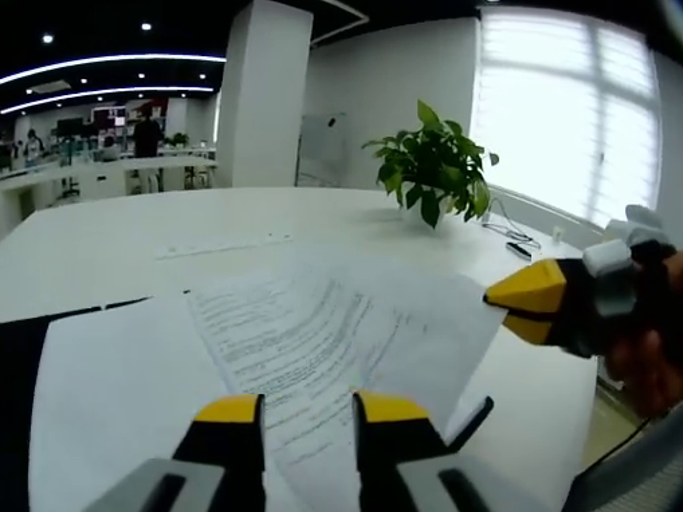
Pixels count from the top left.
Of point (x=240, y=50) and point (x=340, y=463), the more remote from the camera is point (x=240, y=50).
Of point (x=252, y=181) and point (x=329, y=48), the more remote from the camera is point (x=329, y=48).
Of point (x=338, y=337) and point (x=412, y=259), the more remote from the camera is point (x=412, y=259).
The range from the camera to point (x=114, y=286) is 0.287 meters.
The 3D distance between point (x=329, y=48) and point (x=412, y=259) comes to 3.971 meters.
Measured in 3D, the distance from point (x=338, y=337) to point (x=340, y=463) is 0.139 meters.
Going straight from point (x=114, y=286) to point (x=252, y=181) covers 2.635 meters.
